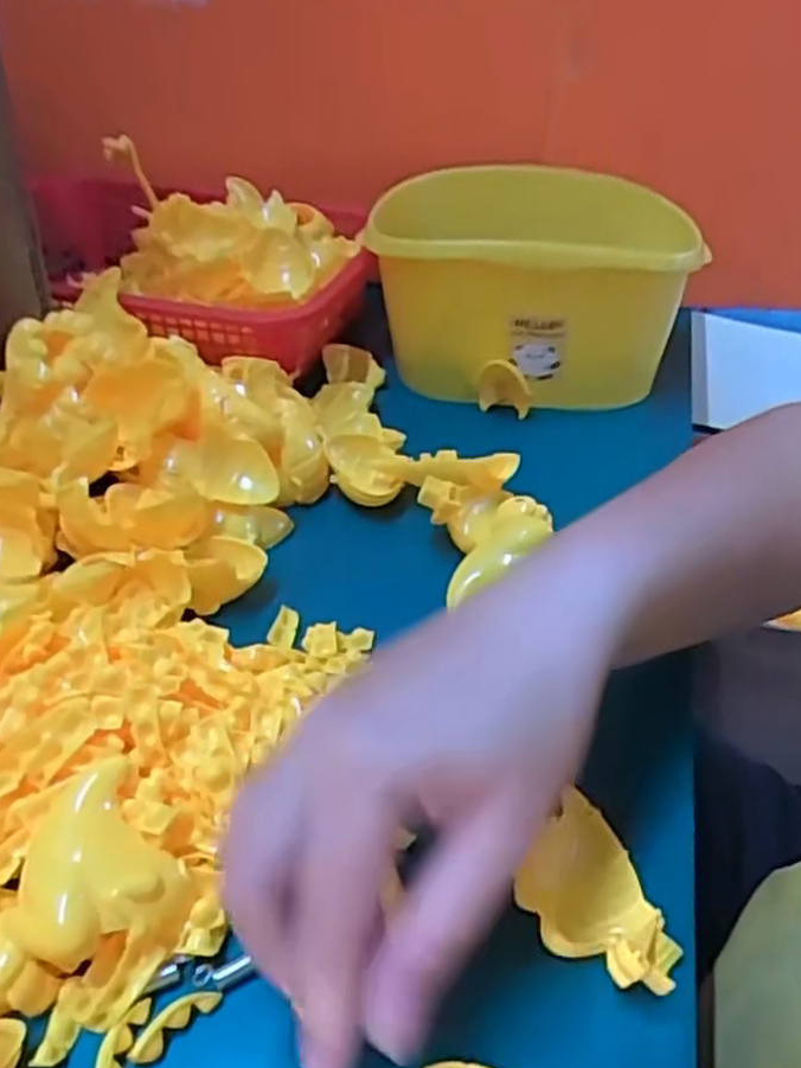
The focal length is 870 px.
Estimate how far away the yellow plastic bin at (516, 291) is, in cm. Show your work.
Endpoints: (367, 249), (710, 251)
Physical size: about 23.7 cm
Apparent size = sqrt((710 - 367)^2 + (251 - 249)^2) = 343 px
Distance = focal length * physical size / apparent size = 870 * 23.7 / 343 = 60.1 cm
